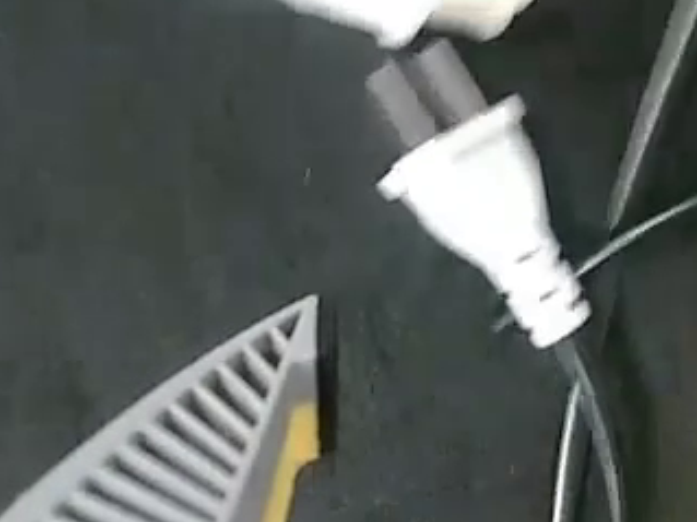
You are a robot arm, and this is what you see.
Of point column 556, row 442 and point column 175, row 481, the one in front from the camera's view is point column 175, row 481.
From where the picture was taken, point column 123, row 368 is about twenty centimetres away.
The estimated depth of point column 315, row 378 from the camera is eleven centimetres.
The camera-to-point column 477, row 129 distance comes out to sixteen centimetres.
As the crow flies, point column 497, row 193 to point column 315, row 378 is six centimetres.
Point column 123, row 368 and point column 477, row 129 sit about eight centimetres from each other.
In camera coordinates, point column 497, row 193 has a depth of sixteen centimetres.
